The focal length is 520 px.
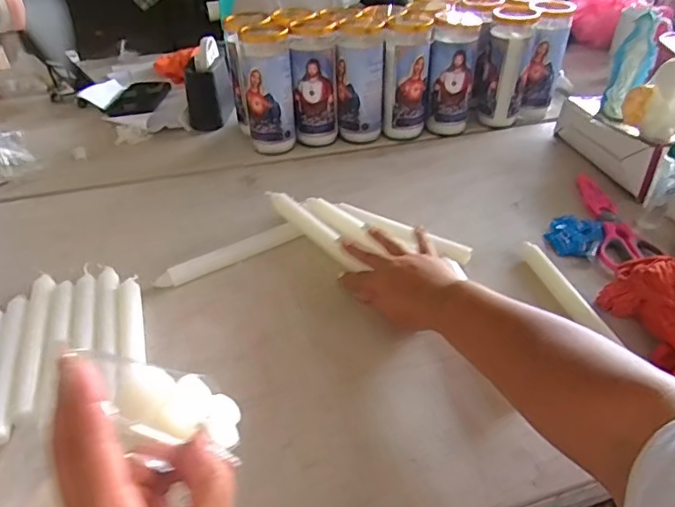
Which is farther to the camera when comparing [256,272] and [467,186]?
[467,186]

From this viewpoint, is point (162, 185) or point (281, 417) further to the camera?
point (162, 185)

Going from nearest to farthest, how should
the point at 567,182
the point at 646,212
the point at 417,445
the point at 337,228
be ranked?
1. the point at 417,445
2. the point at 337,228
3. the point at 646,212
4. the point at 567,182

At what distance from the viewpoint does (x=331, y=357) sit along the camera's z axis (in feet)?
1.700

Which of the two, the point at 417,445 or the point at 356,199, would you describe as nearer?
the point at 417,445

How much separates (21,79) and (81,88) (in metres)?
0.144

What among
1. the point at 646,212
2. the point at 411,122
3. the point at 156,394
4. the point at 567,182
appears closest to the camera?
the point at 156,394

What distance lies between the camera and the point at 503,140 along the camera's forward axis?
963mm

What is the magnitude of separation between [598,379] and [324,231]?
0.365 m

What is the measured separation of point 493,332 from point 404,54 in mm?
583

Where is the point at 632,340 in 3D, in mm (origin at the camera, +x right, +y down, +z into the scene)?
(306, 90, 534)

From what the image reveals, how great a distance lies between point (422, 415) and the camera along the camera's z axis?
470 mm

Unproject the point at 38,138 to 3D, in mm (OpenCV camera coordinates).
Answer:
(-518, -198, 922)

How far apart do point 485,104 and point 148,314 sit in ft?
2.276

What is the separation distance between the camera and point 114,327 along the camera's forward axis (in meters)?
0.541

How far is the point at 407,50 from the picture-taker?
0.849 meters

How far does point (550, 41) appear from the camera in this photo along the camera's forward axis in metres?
0.906

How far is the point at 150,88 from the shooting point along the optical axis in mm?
1150

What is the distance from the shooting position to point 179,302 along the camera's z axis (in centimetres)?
57.8

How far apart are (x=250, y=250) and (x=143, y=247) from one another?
163mm

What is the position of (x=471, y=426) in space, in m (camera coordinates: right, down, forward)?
(0.121, 0.155, 0.465)

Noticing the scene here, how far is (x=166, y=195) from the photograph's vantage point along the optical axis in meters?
0.798

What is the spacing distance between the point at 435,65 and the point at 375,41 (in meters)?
0.112
